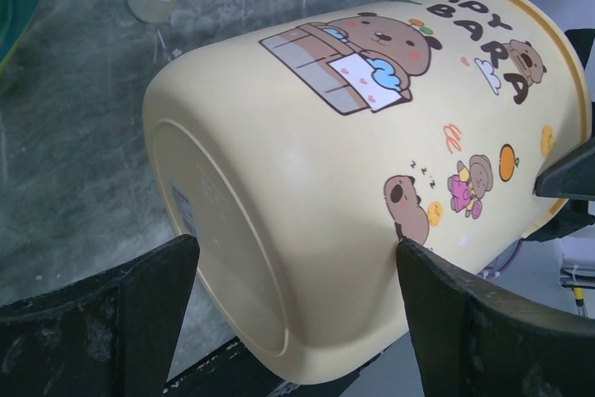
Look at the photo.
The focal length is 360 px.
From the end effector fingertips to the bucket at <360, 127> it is 2.2 inches.
